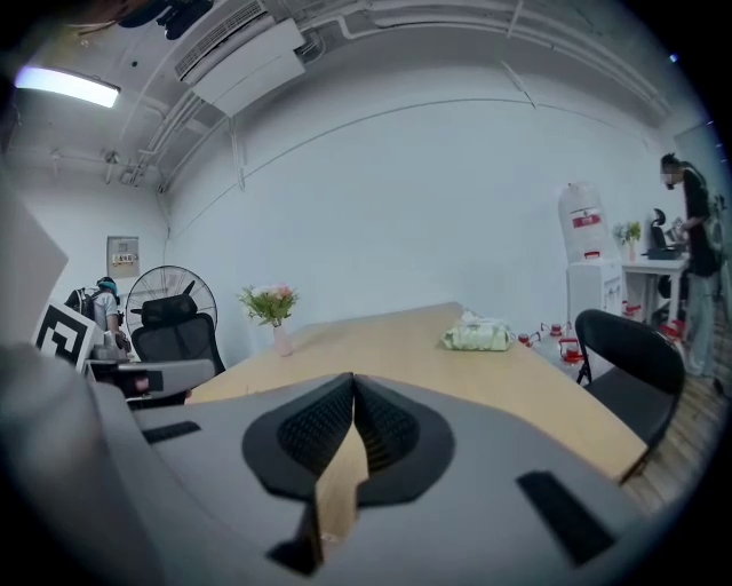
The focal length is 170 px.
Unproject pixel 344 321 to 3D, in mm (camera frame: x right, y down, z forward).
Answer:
(-93, 183, 1086)

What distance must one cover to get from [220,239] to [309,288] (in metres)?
1.136

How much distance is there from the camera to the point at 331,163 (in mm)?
1045

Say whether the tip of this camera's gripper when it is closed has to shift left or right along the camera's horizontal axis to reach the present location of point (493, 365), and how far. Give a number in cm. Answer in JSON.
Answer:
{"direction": "right", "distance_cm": 30.9}

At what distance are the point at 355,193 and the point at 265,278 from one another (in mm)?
920

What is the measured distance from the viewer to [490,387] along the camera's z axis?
259 mm

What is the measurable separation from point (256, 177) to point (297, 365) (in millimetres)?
1560

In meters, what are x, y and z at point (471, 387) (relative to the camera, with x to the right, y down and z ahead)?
(0.220, 0.186, 0.278)

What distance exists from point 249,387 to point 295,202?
3.911 feet

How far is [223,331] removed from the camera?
59.11 inches

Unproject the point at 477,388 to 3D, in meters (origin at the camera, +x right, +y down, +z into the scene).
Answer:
(0.227, 0.185, 0.269)

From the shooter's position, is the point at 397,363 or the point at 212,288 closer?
the point at 397,363

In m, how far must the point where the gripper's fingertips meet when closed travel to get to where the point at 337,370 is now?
0.414

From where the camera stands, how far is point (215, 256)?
4.654ft

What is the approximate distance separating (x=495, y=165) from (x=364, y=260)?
1.085 meters

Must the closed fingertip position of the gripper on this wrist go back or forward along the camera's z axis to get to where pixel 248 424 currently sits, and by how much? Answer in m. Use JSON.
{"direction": "back", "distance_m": 0.054}

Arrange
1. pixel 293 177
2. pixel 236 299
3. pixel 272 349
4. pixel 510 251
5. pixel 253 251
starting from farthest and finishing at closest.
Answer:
pixel 236 299 > pixel 253 251 > pixel 293 177 > pixel 510 251 > pixel 272 349

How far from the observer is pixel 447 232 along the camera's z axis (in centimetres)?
93.0

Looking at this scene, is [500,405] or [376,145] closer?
[500,405]

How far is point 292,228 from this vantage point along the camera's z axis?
1.168m

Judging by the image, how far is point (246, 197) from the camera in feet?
4.097

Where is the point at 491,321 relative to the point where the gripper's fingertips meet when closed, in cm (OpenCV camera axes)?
(36.8, 2.6, 29.7)

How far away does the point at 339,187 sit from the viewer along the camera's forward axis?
105.3 centimetres

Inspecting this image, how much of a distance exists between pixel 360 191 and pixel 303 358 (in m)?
1.015

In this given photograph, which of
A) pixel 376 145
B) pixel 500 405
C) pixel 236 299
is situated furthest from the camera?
pixel 236 299

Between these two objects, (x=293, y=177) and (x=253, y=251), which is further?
(x=253, y=251)

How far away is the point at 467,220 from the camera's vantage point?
35.12 inches
